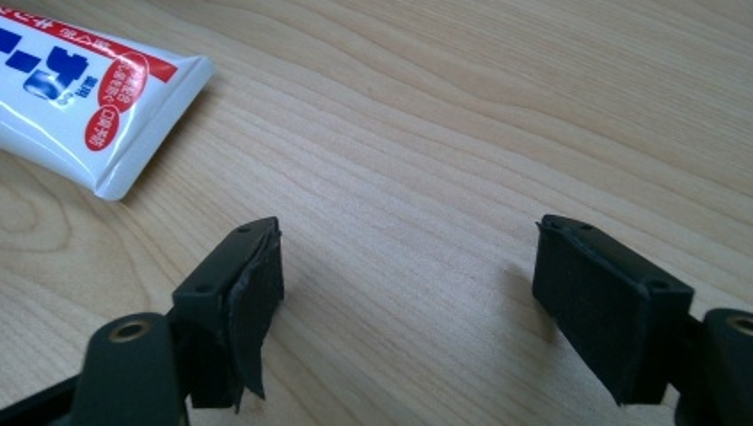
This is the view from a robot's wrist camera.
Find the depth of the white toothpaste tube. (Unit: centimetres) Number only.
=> 11.7
